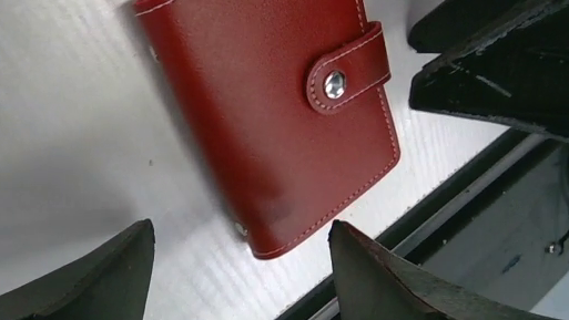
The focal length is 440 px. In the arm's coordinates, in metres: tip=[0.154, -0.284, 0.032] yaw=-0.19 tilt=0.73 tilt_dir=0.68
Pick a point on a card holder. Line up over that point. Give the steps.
Card holder: pixel (266, 44)
Spot straight below the gripper: (213, 212)
Error right in the picture ~ 0.012 m
Error up in the picture ~ 0.059 m
Picture right, in the arm's axes = (cos(yaw), sin(yaw)) = (cos(-0.19), sin(-0.19)) = (0.982, -0.189)
Picture up, in the arm's axes = (-sin(yaw), cos(yaw)) = (0.189, 0.982)
Move = error right * picture right + error up * picture up = 0.012 * (0.982, -0.189) + 0.059 * (0.189, 0.982) = (0.023, 0.056) m
Goal = tip + move = (0.154, -0.284) + (0.023, 0.056) = (0.177, -0.228) m
Length of the move = sqrt(0.023**2 + 0.056**2) = 0.061 m
Lined up before moving (within 0.02 m)? 0.061 >= 0.02, so no
